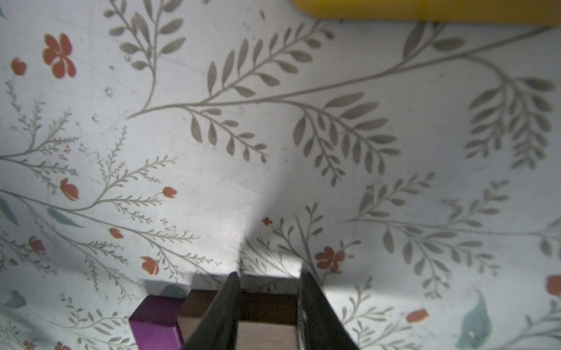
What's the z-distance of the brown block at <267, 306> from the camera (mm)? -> 95 millimetres.
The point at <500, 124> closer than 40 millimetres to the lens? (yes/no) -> No.
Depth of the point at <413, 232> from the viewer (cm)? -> 7.9 centimetres.
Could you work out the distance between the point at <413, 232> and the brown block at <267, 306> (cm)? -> 7.2 centimetres.
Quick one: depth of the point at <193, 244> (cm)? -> 10.0 centimetres.
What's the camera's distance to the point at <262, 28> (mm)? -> 67 millimetres.
